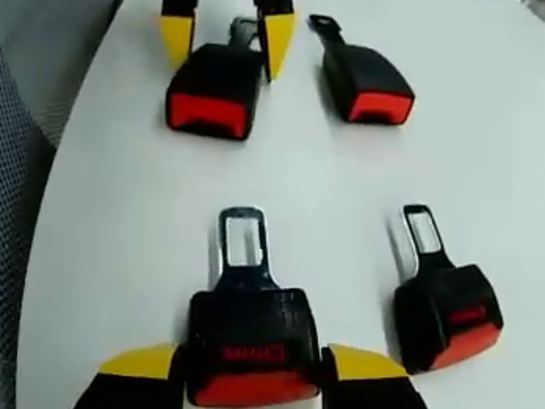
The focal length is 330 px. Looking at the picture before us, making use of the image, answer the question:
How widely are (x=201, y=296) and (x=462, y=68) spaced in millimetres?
374

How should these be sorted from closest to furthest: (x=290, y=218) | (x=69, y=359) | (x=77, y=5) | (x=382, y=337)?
(x=69, y=359), (x=382, y=337), (x=290, y=218), (x=77, y=5)

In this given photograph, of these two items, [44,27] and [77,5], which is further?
[77,5]

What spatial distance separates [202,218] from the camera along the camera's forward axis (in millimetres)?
170

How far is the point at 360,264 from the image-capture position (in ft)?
0.563

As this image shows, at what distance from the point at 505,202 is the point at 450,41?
25.7 cm

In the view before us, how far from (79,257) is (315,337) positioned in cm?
11.8

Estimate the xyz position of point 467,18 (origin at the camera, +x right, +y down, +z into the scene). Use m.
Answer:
(0.355, -0.319, 0.446)

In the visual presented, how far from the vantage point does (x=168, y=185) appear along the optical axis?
17.6 cm

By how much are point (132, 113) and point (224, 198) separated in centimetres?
8.9

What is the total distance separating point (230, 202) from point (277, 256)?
38 millimetres

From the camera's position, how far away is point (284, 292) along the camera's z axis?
12.5cm

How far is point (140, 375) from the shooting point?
0.265 feet

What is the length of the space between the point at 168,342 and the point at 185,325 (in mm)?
11

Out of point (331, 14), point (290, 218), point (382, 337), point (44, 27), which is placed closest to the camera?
point (382, 337)

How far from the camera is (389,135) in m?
0.228

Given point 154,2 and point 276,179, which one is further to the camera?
point 154,2

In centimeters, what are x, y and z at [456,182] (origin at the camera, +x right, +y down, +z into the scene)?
(13.5, -1.4, 21.7)

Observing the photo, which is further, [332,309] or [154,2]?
[154,2]

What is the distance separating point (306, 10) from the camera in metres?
0.317

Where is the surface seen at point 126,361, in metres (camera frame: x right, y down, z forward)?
(-0.043, 0.049, 0.086)

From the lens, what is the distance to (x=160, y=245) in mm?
158

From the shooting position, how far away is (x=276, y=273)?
0.529ft
